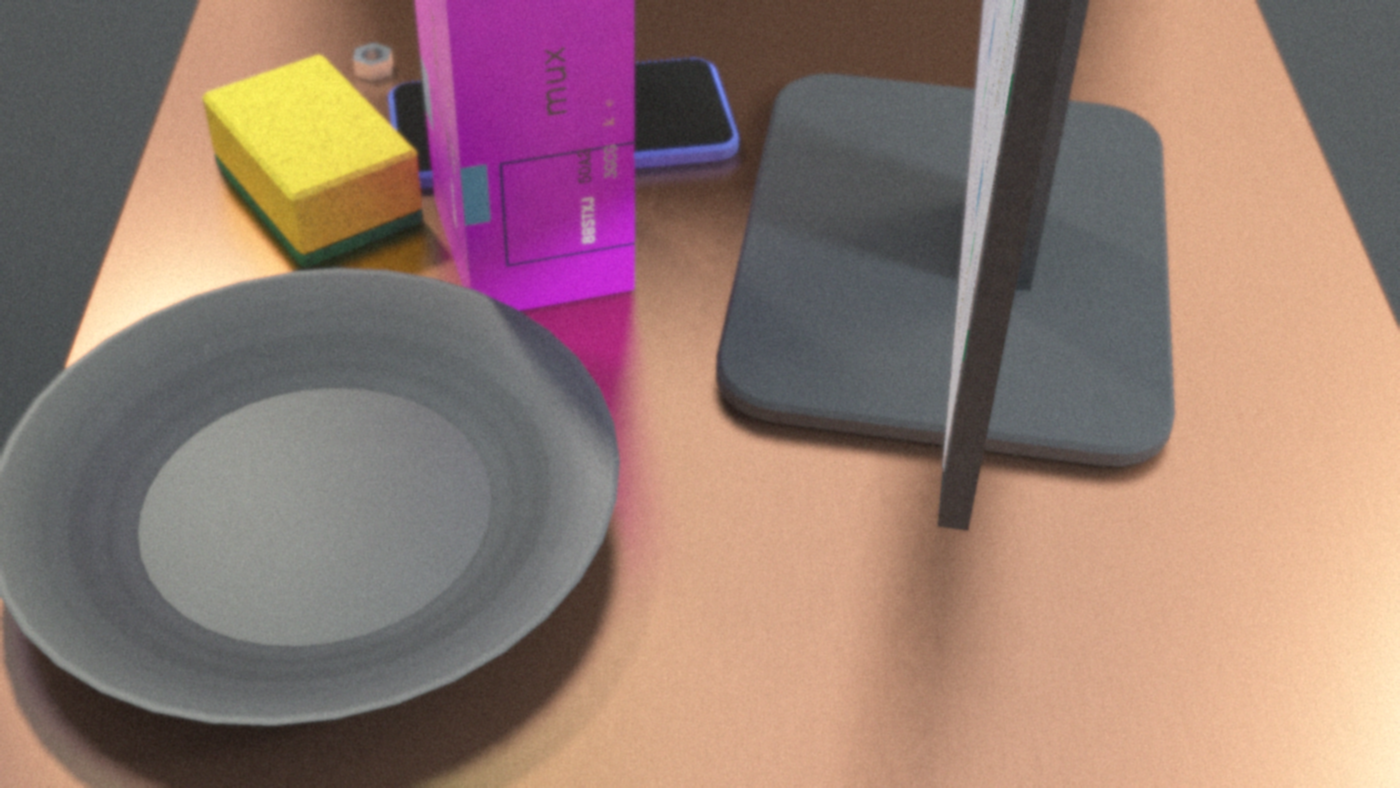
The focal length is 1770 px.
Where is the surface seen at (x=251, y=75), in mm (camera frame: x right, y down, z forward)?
(-203, -144, 802)

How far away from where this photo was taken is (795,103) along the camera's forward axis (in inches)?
30.67

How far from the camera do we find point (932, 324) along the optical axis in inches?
26.59

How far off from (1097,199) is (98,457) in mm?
406

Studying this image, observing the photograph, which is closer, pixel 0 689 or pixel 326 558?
pixel 0 689

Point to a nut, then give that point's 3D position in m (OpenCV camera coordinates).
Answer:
[373, 61], at (-0.147, -0.150, 0.797)

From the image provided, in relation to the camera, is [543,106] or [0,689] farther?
[543,106]

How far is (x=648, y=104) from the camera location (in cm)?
77.9

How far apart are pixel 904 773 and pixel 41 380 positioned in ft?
3.888

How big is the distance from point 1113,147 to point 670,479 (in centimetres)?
26.8

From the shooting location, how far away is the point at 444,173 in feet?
2.250

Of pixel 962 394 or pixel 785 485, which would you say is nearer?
pixel 962 394

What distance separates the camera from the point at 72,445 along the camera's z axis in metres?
0.610

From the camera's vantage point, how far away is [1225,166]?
77.0 centimetres

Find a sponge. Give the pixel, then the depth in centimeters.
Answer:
[314,159], 69.8 centimeters

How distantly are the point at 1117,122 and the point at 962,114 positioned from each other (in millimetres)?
68

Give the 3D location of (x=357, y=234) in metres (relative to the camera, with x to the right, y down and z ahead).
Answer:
(-0.138, -0.064, 0.712)

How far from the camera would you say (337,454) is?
0.627 metres

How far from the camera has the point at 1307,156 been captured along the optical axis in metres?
0.777
